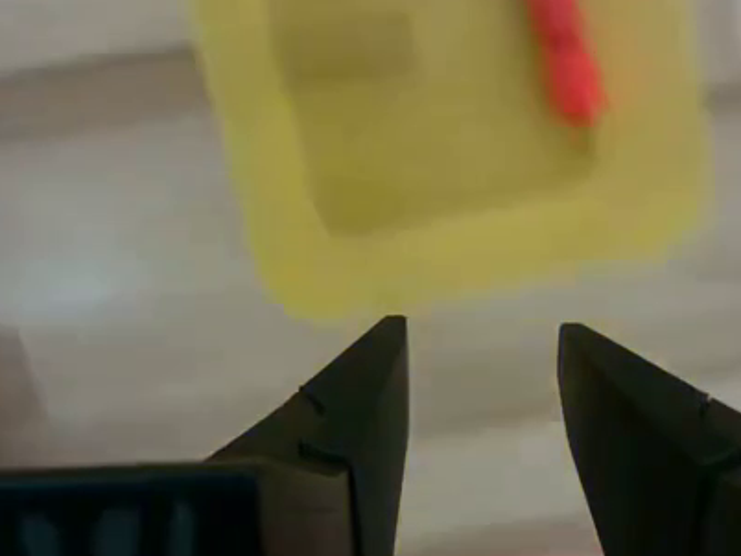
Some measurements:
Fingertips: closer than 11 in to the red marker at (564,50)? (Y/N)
Y

